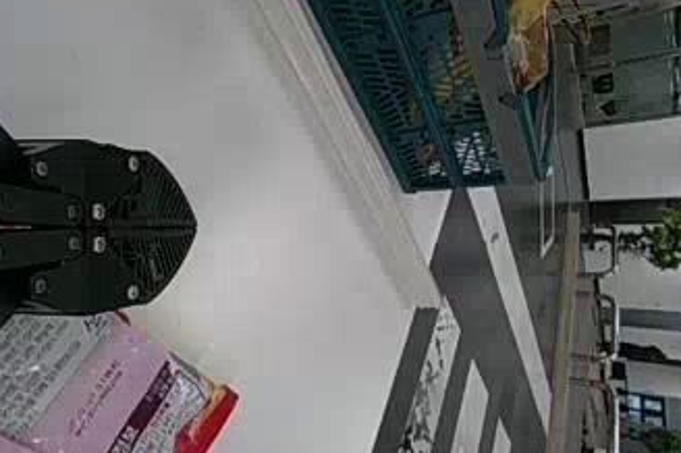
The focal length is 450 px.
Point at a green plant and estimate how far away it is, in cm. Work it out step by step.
Location: (663, 242)
Endpoints: (645, 256), (677, 210)
Span in pixels = √((677 − 645)² + (256 − 210)²) = 56 px
Physical span ≈ 85.3 cm
Distance = focal length × physical span / span in pixels = 450 × 85.3 / 56 = 685.4 cm
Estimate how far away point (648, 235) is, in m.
7.297
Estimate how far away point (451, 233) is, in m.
2.884
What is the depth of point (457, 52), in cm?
41.1
